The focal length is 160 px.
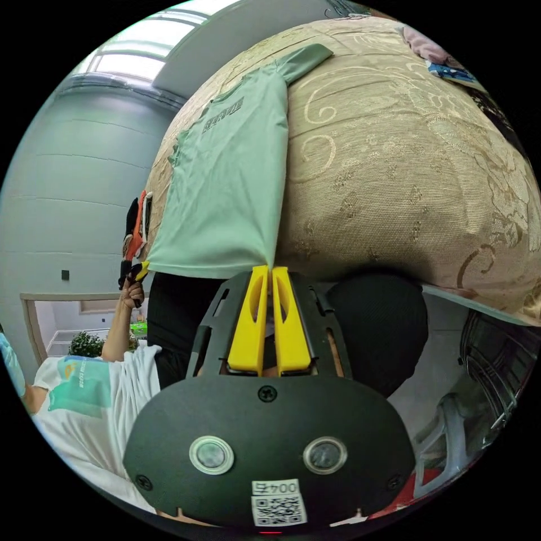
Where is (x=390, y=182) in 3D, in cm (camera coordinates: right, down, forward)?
(11.8, -9.2, 11.4)

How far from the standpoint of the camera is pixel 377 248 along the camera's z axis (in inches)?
5.54

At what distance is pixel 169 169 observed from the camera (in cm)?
58.4

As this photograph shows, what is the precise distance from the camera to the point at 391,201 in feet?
0.384

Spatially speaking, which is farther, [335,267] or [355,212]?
[335,267]

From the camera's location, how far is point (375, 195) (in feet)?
0.413

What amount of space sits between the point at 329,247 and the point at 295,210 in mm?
62

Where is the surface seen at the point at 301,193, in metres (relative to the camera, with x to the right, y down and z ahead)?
(0.036, -0.102, 0.179)

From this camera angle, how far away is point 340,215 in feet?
0.500

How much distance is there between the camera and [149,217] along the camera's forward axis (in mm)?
744

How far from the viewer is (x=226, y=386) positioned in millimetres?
46

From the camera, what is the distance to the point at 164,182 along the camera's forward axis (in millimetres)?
604

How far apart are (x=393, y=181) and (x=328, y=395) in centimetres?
18.2

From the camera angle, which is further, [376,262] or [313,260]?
[313,260]

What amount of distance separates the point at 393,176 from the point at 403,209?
0.121ft

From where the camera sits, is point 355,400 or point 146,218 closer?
point 355,400

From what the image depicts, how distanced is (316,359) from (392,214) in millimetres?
148

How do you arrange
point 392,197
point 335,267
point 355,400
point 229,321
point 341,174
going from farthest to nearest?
point 335,267 > point 341,174 > point 392,197 > point 229,321 > point 355,400

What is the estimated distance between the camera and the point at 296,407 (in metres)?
0.040

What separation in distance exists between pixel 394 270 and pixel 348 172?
120 millimetres

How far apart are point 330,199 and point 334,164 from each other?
0.047m

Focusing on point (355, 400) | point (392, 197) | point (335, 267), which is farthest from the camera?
point (335, 267)

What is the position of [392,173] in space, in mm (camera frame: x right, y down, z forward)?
(122, -102, 111)
